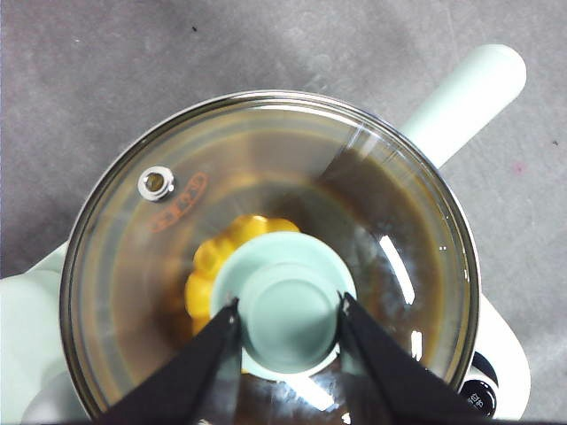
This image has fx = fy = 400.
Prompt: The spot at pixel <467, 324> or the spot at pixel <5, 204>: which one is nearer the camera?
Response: the spot at pixel <467, 324>

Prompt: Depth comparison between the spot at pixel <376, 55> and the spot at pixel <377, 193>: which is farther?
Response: the spot at pixel <376, 55>

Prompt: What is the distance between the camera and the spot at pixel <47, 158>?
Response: 29.5cm

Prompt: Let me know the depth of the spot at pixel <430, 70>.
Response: 31.6cm

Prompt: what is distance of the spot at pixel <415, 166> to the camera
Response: 16.2cm

